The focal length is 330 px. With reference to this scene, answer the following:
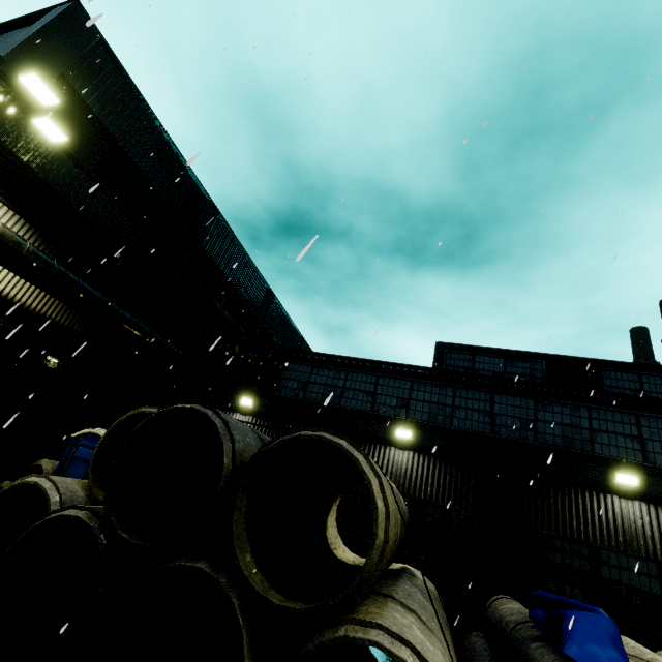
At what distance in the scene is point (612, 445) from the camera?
958cm

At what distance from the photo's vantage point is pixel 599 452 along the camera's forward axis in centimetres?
958

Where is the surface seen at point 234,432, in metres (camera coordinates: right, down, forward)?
(-1.42, 1.50, 4.87)

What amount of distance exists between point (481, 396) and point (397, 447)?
10.8ft

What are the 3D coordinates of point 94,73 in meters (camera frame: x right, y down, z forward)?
(-8.46, -9.20, 11.85)

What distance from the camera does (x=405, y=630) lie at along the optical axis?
3488 mm

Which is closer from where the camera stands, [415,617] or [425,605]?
[415,617]

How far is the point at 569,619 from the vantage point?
474 cm

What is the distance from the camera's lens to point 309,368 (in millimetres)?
13227

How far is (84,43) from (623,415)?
21.1 m

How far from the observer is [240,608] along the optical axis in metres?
3.66

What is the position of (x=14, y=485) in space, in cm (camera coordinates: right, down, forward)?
(-592, 290, 620)

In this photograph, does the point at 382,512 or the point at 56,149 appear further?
the point at 56,149

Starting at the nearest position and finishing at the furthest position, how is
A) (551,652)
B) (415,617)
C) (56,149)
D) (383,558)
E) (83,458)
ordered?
(383,558)
(415,617)
(551,652)
(83,458)
(56,149)

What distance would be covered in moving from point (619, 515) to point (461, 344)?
25.8 feet

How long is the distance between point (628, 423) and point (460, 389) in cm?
465

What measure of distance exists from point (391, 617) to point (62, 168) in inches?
594

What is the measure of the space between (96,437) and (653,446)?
1576cm

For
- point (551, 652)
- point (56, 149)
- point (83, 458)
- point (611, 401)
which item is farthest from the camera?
point (56, 149)

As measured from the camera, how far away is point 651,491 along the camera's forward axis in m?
8.77

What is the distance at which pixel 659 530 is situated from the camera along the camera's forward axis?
8367 millimetres

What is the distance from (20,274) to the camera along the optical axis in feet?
31.1

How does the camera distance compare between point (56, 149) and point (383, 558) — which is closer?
point (383, 558)
